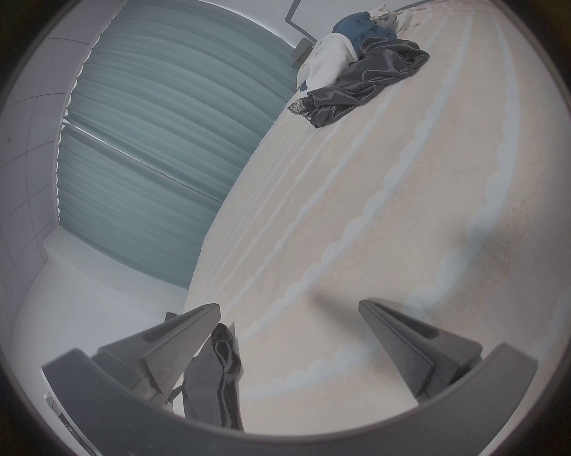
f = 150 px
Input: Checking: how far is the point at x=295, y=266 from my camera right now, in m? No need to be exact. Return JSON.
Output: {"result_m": 0.17}
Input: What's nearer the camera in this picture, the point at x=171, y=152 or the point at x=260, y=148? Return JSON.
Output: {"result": "point at x=260, y=148"}
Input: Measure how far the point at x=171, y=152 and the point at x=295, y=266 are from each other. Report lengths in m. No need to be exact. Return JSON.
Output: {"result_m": 1.67}
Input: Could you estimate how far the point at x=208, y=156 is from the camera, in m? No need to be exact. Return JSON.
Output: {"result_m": 1.30}
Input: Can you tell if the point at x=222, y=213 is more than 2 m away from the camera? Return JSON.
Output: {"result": false}
